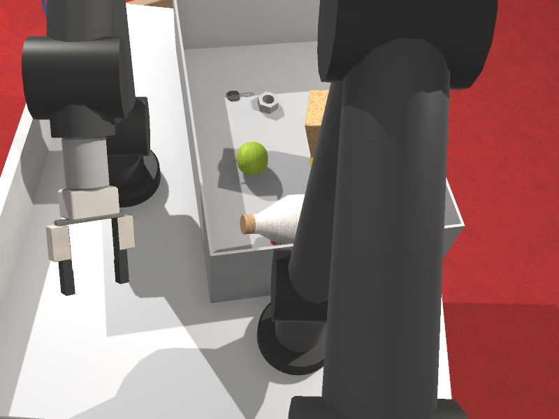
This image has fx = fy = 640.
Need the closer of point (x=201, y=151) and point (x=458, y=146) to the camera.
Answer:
Point (x=201, y=151)
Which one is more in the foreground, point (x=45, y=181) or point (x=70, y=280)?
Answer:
Point (x=70, y=280)
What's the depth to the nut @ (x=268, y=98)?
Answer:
131.2 centimeters
